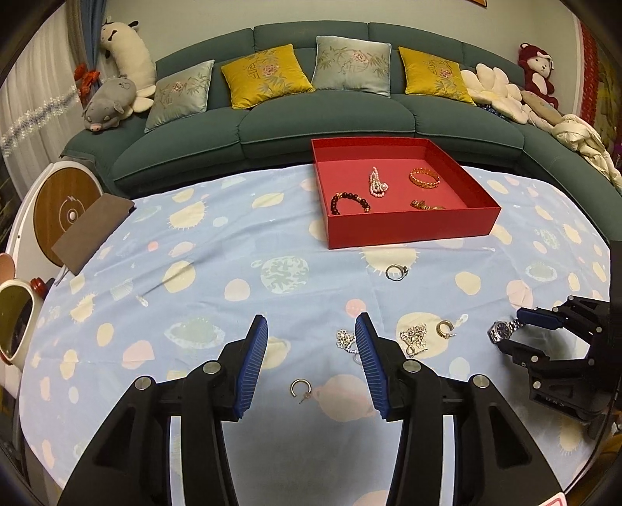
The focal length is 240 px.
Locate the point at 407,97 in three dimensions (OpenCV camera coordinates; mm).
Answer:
(466, -807, 919)

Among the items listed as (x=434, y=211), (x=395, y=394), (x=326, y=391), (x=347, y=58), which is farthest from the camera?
(x=347, y=58)

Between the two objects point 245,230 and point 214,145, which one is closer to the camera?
point 245,230

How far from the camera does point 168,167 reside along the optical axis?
831 millimetres

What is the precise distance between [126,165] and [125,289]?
3.119 feet

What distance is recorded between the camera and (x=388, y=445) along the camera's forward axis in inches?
5.41

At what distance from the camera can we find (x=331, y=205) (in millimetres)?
325

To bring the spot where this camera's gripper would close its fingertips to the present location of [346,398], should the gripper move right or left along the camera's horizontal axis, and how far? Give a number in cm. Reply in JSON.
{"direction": "right", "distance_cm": 2.7}

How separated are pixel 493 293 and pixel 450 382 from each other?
211 millimetres

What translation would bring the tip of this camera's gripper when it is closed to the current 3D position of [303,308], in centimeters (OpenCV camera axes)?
(-0.8, 1.0, 9.7)

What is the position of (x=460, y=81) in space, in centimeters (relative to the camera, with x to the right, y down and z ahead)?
(84.5, -103.2, 88.8)

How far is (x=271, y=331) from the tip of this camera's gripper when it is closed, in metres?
0.095

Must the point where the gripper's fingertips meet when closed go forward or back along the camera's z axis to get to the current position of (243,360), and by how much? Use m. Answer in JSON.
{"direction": "back", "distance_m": 0.047}

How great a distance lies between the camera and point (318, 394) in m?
0.173

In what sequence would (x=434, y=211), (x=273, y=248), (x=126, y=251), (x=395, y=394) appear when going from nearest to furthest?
(x=395, y=394) → (x=434, y=211) → (x=273, y=248) → (x=126, y=251)

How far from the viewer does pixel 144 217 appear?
367 millimetres

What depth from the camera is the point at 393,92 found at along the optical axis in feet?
3.357

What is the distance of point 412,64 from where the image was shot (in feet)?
3.015

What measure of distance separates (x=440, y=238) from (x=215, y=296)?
27.7 centimetres

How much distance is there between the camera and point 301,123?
0.791 metres

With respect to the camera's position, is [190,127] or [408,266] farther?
[190,127]

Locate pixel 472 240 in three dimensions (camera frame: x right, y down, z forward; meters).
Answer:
(0.214, -0.028, 0.271)

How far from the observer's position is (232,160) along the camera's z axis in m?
0.874

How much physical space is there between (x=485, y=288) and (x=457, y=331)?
0.239 feet

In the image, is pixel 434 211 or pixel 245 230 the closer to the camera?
pixel 434 211

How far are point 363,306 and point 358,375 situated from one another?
0.068m

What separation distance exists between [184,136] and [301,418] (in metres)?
1.057
